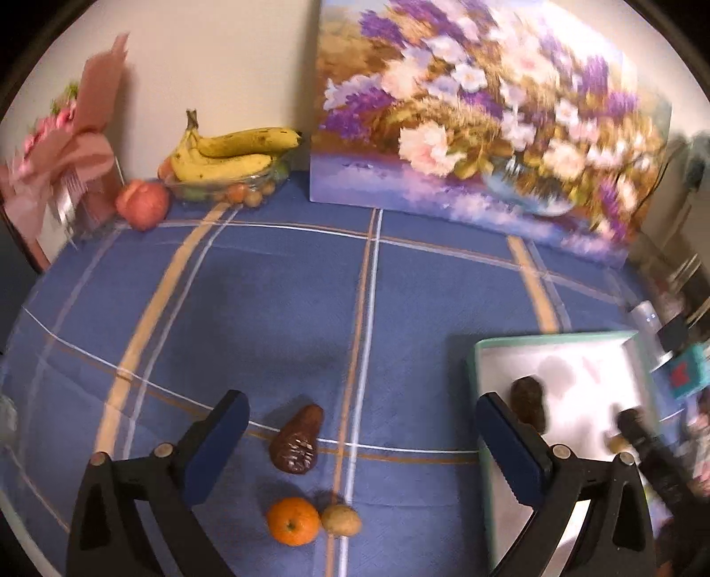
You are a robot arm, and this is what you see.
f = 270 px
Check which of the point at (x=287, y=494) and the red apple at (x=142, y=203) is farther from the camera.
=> red apple at (x=142, y=203)
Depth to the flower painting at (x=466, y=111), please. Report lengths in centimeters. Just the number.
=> 24.9
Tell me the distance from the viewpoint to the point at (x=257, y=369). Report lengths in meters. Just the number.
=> 0.218
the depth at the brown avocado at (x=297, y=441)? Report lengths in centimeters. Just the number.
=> 16.7
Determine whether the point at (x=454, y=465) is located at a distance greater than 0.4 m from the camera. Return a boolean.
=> False
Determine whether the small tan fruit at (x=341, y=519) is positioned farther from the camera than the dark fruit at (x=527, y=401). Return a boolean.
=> False
